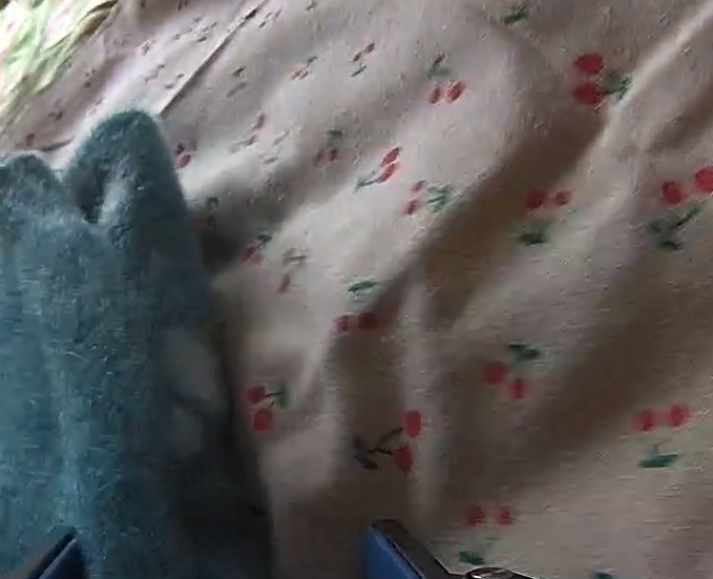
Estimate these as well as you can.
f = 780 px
**Determine whether the spot at pixel [260, 346] is positioned farther from the camera than the spot at pixel [99, 571].**
Yep

**What is the Euclidean distance between the spot at pixel [99, 571] and the spot at pixel [59, 39]?**
Roughly 48.9 centimetres.

**From where this photo was taken, how far away is the spot at pixel [209, 80]?**
The camera is 30.2 centimetres from the spot at pixel [209, 80].

**The spot at pixel [646, 541] is how far from the camera?**
Looks like 11.9 centimetres.

**For this image, determine the depth of the spot at pixel [468, 436].**
The camera is 14.7 centimetres from the spot at pixel [468, 436].

**What's the depth of the spot at pixel [625, 232] in this frame?**
Its depth is about 14.3 centimetres.

**Can you tell how far the spot at pixel [59, 39] is from the camera?**
Roughly 52.1 centimetres.

